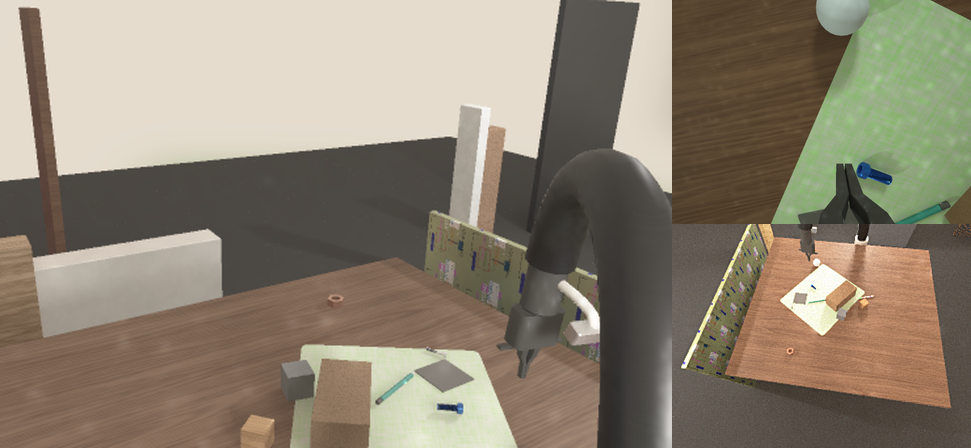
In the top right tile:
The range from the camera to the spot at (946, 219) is 0.322 meters.
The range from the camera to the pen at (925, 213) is 0.305 meters.
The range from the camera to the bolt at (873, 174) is 0.264 meters.
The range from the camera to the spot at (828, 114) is 0.245 meters.
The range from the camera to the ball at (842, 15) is 0.167 meters.
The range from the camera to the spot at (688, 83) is 0.224 meters.
